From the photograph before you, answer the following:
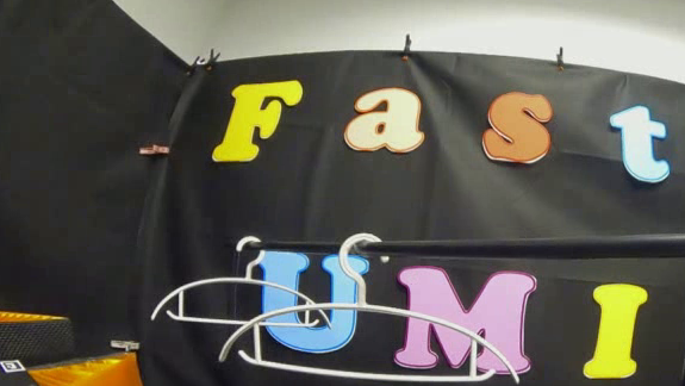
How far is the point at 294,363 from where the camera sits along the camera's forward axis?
3.097 ft

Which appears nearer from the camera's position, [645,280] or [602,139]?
[645,280]

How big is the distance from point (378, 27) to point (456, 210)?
1.16 metres

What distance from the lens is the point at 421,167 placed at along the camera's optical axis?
3.427ft

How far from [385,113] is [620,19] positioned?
1388mm

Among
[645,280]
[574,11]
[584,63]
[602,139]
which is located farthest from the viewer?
[574,11]

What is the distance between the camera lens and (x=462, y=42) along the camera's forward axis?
144.9cm

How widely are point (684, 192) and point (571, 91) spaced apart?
52.1 cm

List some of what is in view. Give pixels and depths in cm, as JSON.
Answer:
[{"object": "black rail", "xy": [559, 244], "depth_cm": 24.8}]

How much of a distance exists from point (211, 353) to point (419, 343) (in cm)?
65.2

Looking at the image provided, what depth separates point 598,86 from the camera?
100.3 centimetres

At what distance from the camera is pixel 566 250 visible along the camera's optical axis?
9.58 inches

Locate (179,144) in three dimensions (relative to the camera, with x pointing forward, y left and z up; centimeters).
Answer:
(129.0, 61.2, 20.1)

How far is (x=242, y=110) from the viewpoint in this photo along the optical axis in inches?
50.25

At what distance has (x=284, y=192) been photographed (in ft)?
3.71

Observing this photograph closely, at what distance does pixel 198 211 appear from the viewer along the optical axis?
3.945ft

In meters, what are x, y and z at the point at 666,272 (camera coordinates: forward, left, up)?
(0.723, -0.848, -0.237)
